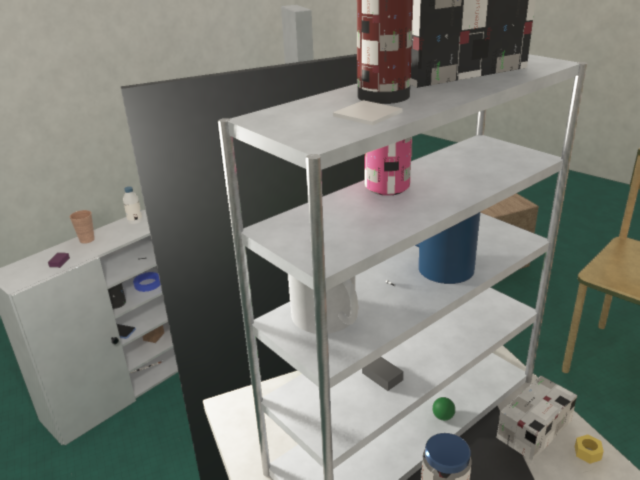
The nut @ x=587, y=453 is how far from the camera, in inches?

38.2

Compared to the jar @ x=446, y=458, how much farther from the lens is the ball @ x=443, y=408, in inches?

8.1

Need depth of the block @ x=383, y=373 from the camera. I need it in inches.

36.2

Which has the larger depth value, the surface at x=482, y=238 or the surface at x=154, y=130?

surface at x=154, y=130

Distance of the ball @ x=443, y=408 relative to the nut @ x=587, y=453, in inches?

9.2

